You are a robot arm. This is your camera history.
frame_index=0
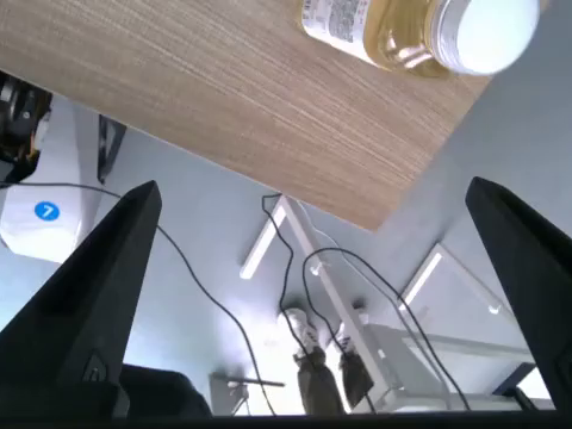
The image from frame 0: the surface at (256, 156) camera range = 0.369 meters
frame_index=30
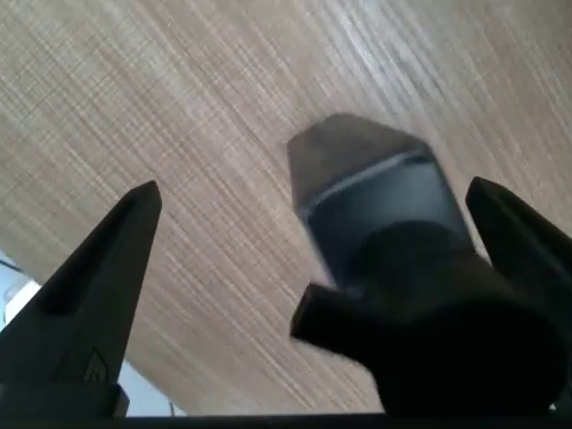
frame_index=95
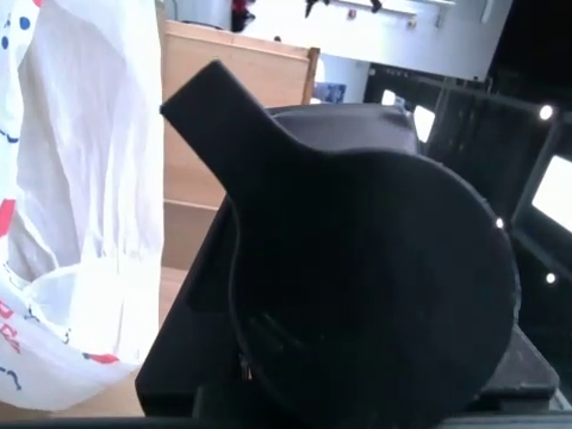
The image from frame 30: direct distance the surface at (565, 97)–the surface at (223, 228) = 0.157 meters
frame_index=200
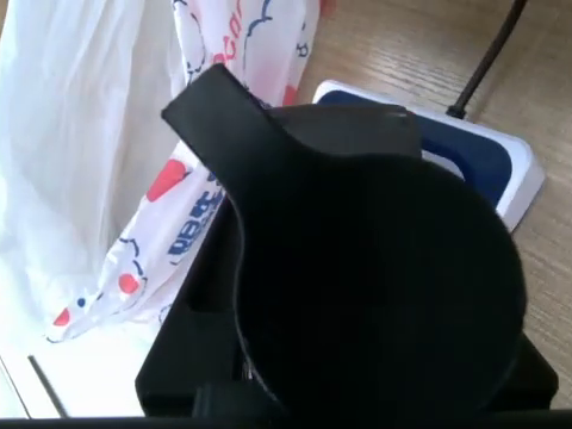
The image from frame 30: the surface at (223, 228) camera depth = 0.172 meters
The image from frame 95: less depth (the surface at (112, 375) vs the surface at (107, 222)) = the surface at (112, 375)
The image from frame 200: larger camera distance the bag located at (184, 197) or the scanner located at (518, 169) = the bag
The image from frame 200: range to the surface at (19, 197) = 0.306 meters
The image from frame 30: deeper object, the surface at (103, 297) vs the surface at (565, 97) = the surface at (565, 97)
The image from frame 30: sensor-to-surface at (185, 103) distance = 0.156 meters
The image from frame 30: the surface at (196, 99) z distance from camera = 0.156 meters
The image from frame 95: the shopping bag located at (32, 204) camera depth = 0.322 meters
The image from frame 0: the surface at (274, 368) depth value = 1.739 meters
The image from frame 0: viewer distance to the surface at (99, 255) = 0.090 meters
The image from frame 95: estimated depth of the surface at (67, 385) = 0.291 meters
